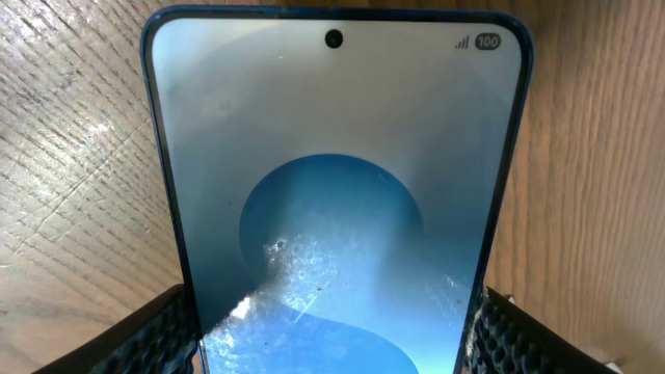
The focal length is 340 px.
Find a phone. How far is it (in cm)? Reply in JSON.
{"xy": [338, 112], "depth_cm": 6.9}
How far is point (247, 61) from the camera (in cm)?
6.7
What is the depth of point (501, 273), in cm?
25.3
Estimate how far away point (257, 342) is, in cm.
9.4
